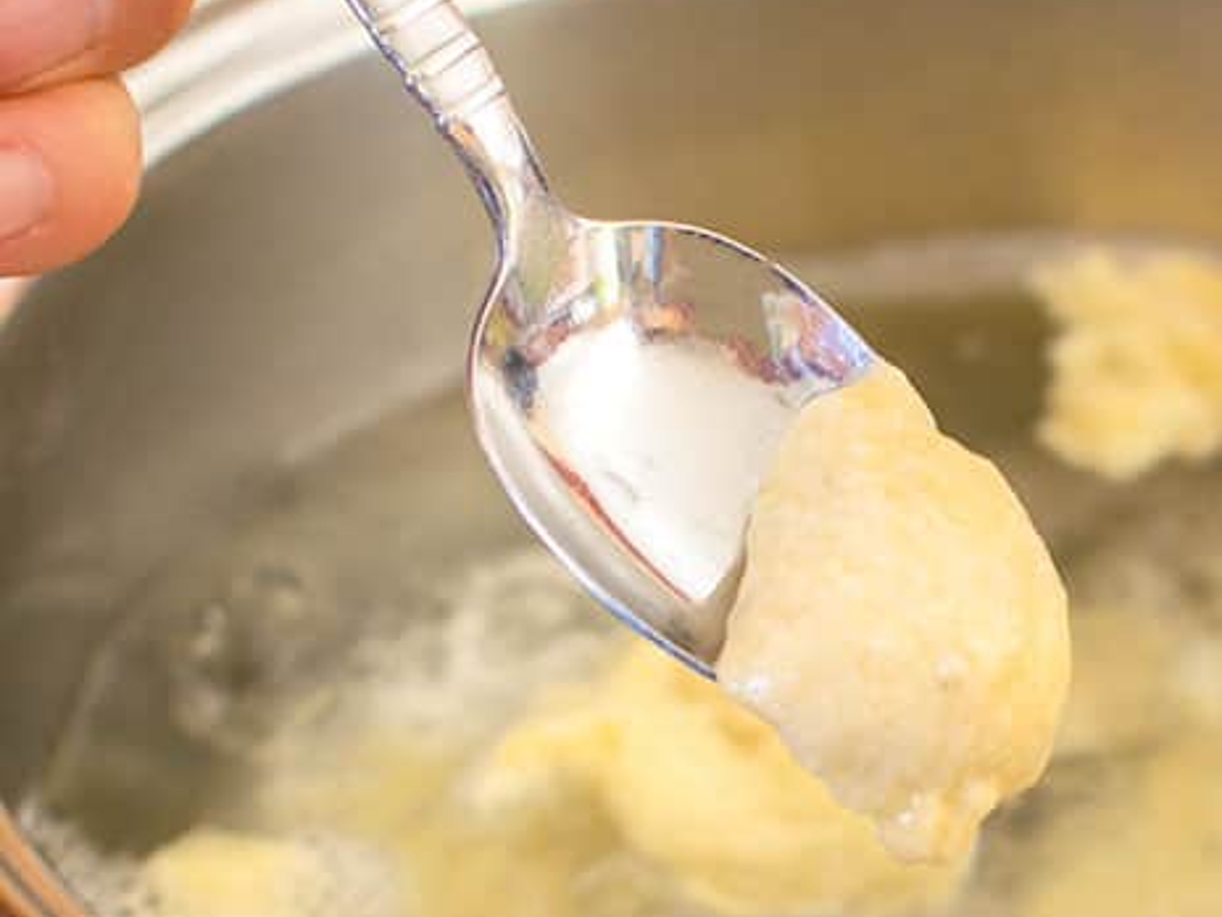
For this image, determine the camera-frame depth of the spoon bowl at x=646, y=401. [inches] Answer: 12.9
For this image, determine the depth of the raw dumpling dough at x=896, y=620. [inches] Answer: 11.8
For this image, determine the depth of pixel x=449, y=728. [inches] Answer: 15.6
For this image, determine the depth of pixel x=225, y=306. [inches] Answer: 16.3
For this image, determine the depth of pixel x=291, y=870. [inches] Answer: 14.6
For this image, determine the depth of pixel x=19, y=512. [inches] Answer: 15.1
